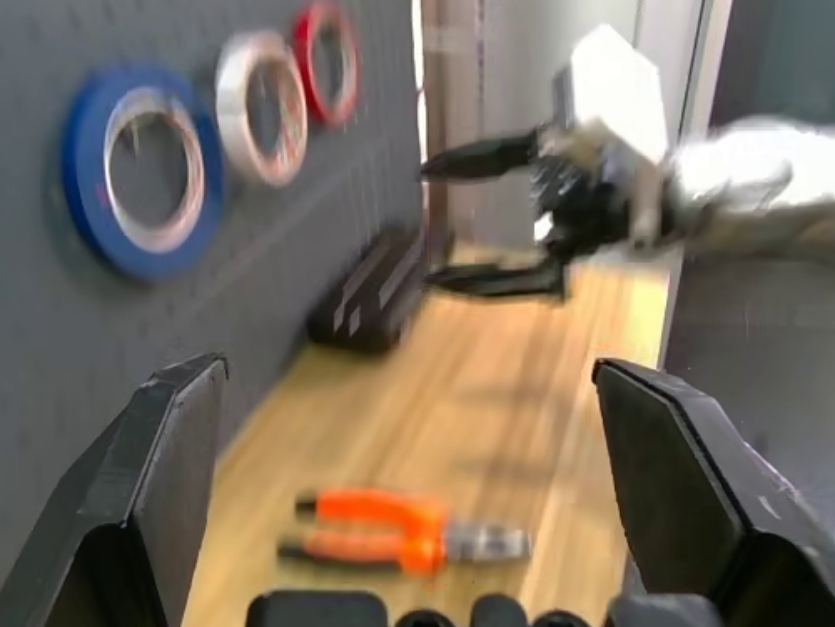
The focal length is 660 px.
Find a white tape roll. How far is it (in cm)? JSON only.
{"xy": [251, 54], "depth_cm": 40.8}
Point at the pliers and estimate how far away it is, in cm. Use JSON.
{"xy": [425, 539], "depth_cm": 39.7}
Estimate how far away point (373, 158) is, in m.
0.66
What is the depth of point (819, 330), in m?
1.47
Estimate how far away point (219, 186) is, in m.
0.42
